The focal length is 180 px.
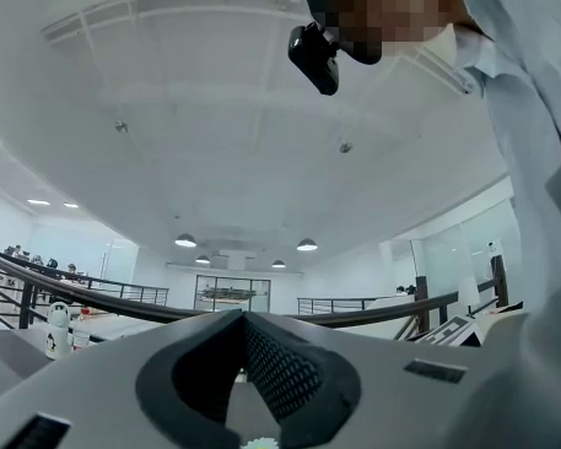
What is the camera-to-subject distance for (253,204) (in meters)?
4.938

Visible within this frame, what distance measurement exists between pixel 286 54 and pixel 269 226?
490.5cm

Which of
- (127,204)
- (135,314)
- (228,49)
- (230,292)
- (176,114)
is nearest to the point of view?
(135,314)

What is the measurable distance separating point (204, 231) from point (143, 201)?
266.6cm

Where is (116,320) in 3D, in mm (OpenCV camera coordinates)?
(-3867, 2440, 3155)

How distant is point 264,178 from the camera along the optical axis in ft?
13.182

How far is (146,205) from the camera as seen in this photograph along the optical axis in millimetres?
3965

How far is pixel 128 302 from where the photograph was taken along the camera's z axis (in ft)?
2.243

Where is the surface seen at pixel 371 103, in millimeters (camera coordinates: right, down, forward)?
(1413, -1766, 2411)

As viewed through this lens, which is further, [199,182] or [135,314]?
[199,182]

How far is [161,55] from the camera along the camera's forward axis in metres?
1.477

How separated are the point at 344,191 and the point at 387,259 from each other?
1932mm

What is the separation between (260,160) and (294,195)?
1.469 meters

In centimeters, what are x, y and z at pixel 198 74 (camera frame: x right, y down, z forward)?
(-99.3, -197.3, 184.0)

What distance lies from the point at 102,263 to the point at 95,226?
1295mm

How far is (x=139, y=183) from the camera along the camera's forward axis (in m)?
3.422

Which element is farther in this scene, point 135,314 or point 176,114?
point 176,114

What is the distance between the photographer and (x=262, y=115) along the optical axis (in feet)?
8.530

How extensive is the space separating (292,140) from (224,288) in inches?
227.25

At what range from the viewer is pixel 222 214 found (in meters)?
5.319

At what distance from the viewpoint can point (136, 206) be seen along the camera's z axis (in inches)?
142.07

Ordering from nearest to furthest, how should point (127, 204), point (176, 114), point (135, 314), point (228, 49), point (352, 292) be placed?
point (135, 314)
point (228, 49)
point (176, 114)
point (127, 204)
point (352, 292)

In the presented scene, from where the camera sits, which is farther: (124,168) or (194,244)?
(194,244)
